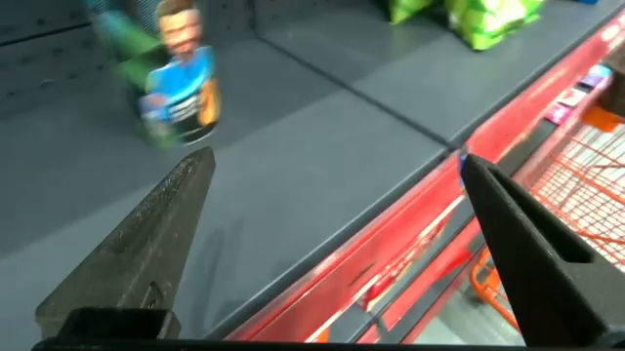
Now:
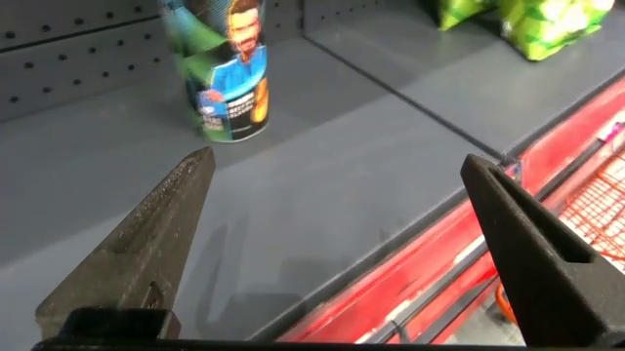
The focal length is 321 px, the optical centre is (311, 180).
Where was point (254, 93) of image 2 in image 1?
[198, 95]
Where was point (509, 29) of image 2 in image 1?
[455, 21]
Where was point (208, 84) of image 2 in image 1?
[147, 88]
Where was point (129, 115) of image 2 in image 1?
[72, 126]
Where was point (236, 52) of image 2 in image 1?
[172, 54]
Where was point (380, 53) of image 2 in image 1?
[332, 49]
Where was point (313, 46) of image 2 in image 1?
[265, 45]
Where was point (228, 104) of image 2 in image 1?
[171, 108]
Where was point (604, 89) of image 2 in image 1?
[544, 74]
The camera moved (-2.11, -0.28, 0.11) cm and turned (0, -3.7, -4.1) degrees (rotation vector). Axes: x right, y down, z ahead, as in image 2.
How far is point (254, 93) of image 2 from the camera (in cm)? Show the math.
Same point in image 1: (198, 95)
Lens distortion: small
Without the rotation = (198, 95) rotated by (0, 3.7, 4.1) degrees = (227, 90)
Shift in x = 227 − 254 = -27 px
Pixels from centre = 227 − 311 = -84 px
Depth = (focal length × move right − pixels from centre × move ahead) ÷ shift = (321 × (-2.11) − (-84) × 0.11) ÷ (-27) = (-677.31 − (-9.24)) ÷ (-27) = -668.07 ÷ (-27) = 24.7 cm
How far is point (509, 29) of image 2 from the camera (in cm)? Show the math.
Same point in image 1: (455, 21)
Lens distortion: small
Without the rotation = (455, 21) rotated by (0, 3.7, 4.1) degrees = (492, 28)
Shift in x = 492 − 509 = -17 px
Pixels from centre = 492 − 311 = 181 px
Depth = (focal length × move right − pixels from centre × move ahead) ÷ shift = (321 × (-2.11) − 181 × 0.11) ÷ (-17) = (-677.31 − 19.91) ÷ (-17) = -697.22 ÷ (-17) = 41.0 cm
